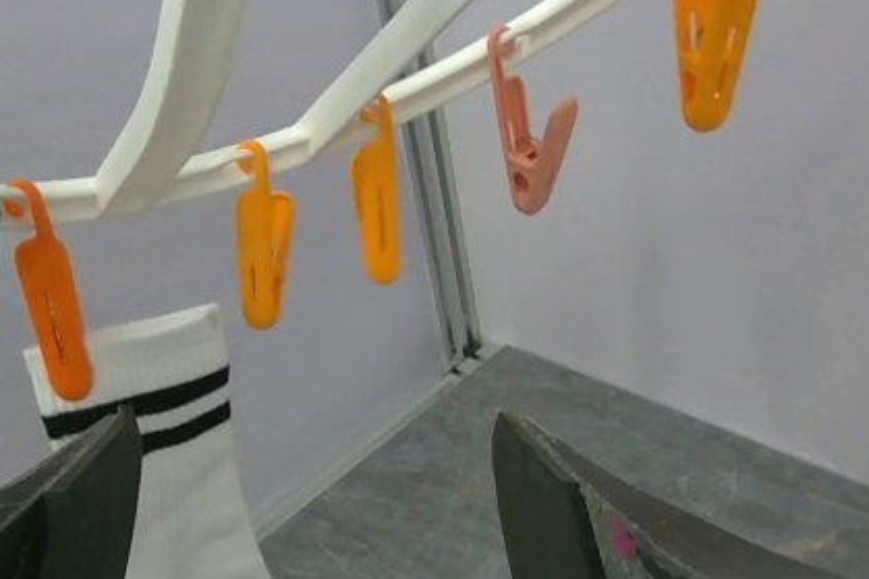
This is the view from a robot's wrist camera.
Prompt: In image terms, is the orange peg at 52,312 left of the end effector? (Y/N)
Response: Y

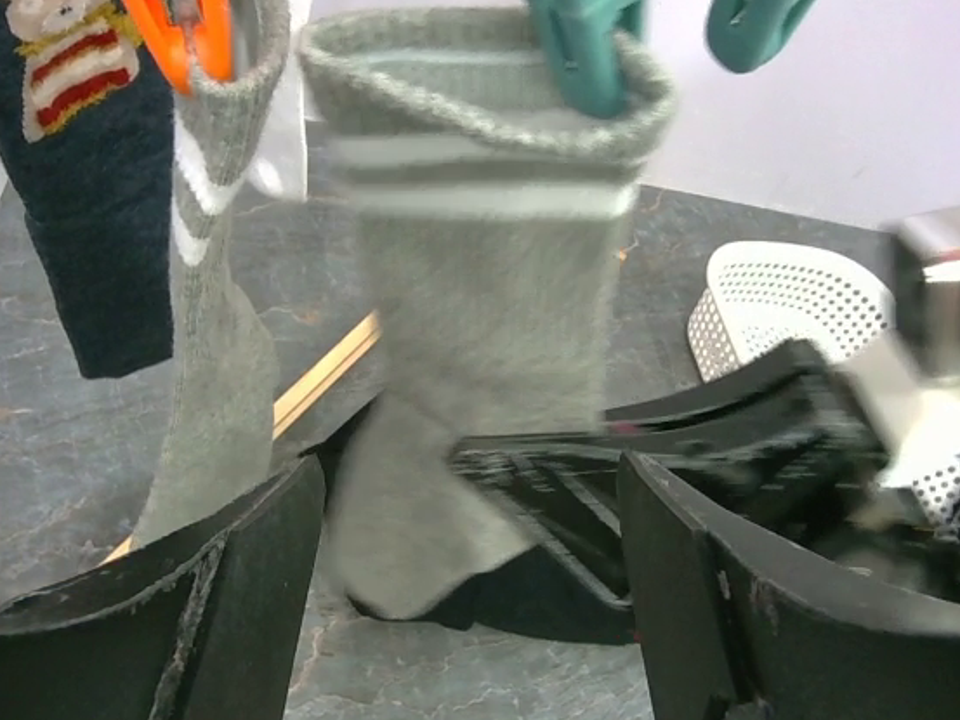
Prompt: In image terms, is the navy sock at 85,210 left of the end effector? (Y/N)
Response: Y

